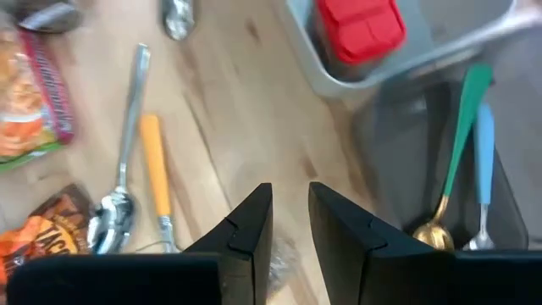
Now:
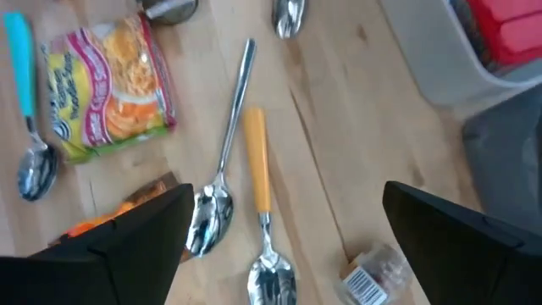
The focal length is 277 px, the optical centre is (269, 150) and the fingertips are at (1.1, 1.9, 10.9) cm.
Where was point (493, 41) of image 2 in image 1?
[335, 42]
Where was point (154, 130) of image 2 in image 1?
[46, 145]
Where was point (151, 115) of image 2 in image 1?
[38, 132]
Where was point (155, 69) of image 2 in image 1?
[39, 85]
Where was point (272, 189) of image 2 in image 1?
[172, 190]
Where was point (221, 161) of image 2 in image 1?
[120, 170]
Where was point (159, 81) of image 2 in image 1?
[45, 96]
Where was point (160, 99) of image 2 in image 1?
[46, 115]
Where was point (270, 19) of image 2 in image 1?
[162, 22]
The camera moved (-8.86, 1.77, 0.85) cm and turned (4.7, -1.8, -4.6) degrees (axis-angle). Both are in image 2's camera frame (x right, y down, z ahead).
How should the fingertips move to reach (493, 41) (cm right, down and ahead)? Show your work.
Match in image 1: (335, 42)
Lens distortion: small
With the camera's turn undone = (335, 42) rotated by (-4.7, 1.8, 4.6) degrees = (350, 72)
Disparity in x = 350 − 493 = -143 px
Pixels from centre = 350 − 269 = 81 px
Depth = (focal length × move right − pixels from centre × move ahead) / disparity = (277 × (-8.86) − 81 × 0.85) / (-143) = (-2454.22 − 68.85) / (-143) = -2523.07 / (-143) = 17.6 cm
Right of the camera ≈ 14.4 cm
Down from the camera ≈ -7.0 cm
From the fingertips = (right, down, depth) − fingertips = (14.4, -7.0, 17.6) − (1.1, 1.9, 10.9) = (13.3, -8.9, 6.7) cm
Between the fingers? no
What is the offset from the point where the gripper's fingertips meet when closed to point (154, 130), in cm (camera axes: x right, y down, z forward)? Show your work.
Match in image 1: (46, 145)
Lens distortion: small
With the camera's turn undone = (46, 145) rotated by (-4.7, 1.8, 4.6) degrees = (60, 150)
Disparity in x = 60 − 154 = -94 px
Pixels from centre = 60 − 269 = -209 px
Depth = (focal length × move right − pixels from centre × move ahead) / disparity = (277 × (-8.86) − (-209) × 0.85) / (-94) = (-2454.22 − (-177.65)) / (-94) = -2276.57 / (-94) = 24.2 cm
Right of the camera = (x − centre x) × depth / focal length = (154 − 269) × 24.2 / 277 = -10.0 cm
Down from the camera = (y − centre y) × depth / focal length = (130 − 150) × 24.2 / 277 = -1.7 cm
From the fingertips = (right, down, depth) − fingertips = (-10.0, -1.7, 24.2) − (1.1, 1.9, 10.9) = (-11.1, -3.6, 13.3) cm
Between the fingers? no
